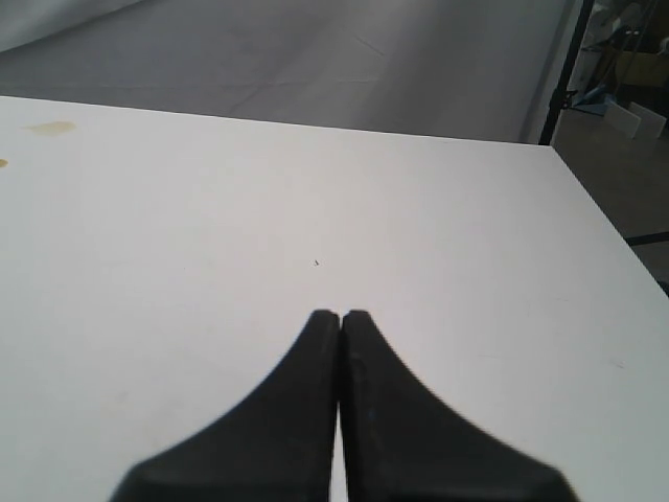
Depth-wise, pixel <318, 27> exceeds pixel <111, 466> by 82.6 centimeters.
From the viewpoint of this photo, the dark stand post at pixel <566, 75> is 116.6 centimeters away.
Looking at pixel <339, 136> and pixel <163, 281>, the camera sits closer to pixel <163, 281>.
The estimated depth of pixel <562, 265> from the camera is 48.5 centimeters.
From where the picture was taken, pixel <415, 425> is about 7.0 centimeters away.
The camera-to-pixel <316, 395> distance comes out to 7.9 centimeters.
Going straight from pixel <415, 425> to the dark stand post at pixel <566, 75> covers 126.5 centimeters.
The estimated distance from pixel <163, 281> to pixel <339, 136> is 34.2 centimeters.
